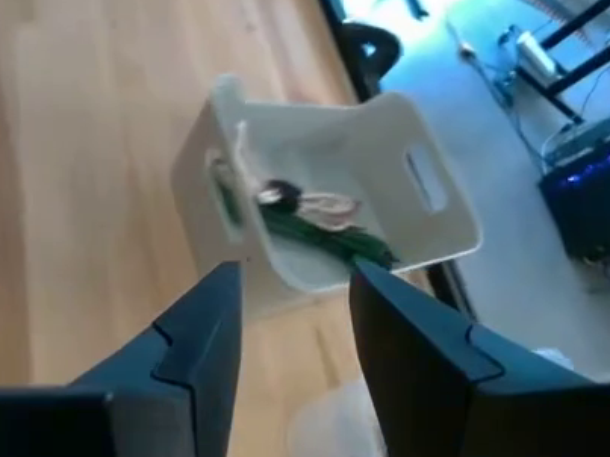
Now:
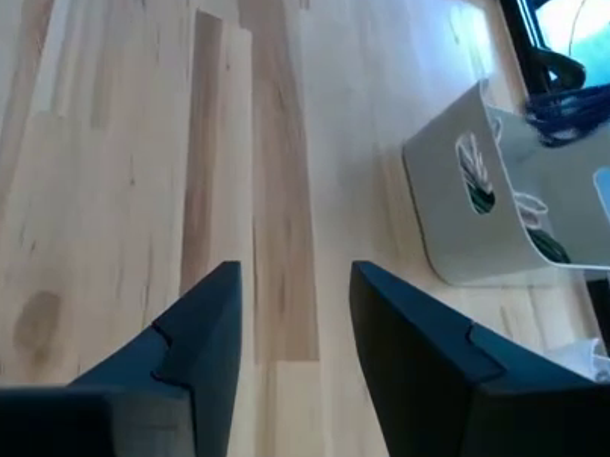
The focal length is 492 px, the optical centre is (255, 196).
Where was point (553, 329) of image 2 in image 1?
hidden
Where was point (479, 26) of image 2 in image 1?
[281, 7]
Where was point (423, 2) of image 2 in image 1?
out of view
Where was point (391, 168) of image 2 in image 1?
[156, 196]
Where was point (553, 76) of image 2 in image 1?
[370, 49]
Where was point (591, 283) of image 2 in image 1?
[430, 268]
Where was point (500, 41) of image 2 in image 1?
[308, 20]
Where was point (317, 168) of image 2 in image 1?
[39, 222]
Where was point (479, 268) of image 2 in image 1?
[254, 302]
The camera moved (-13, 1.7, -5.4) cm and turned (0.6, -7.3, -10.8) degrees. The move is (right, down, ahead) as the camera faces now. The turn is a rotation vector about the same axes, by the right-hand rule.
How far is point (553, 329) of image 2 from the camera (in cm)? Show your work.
Same point in image 1: hidden, so can't triangulate
Estimated depth ≈ 41.2 cm
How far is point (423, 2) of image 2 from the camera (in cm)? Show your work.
Same point in image 1: out of view, so can't triangulate
Estimated depth ≈ 51.3 cm
